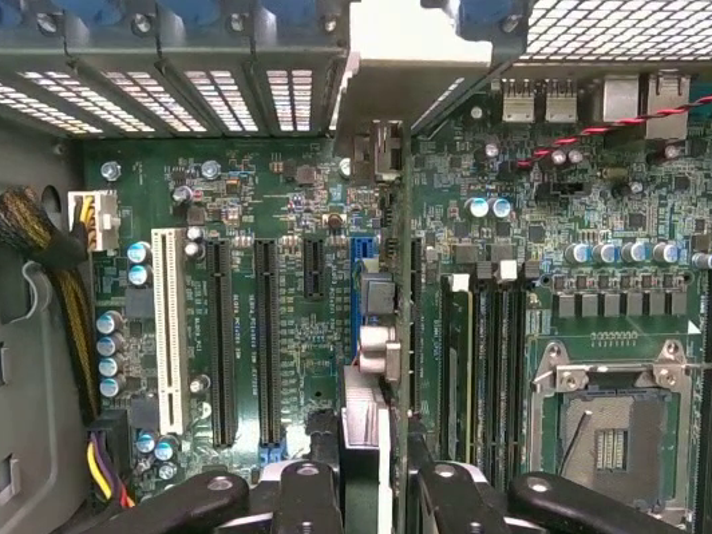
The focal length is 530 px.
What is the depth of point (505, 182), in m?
0.23
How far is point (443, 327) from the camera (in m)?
0.23
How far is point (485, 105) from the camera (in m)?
0.22
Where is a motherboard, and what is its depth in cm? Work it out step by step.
Position in the image: (557, 273)
Edges: (93, 284), (707, 317)
Size in the image = √((707 - 93)² + (317 - 284)²) = 615 px
Physical size ≈ 27.6 cm
Distance from the camera = focal length · physical size / size in the image = 530 · 27.6 / 615 = 23.8 cm
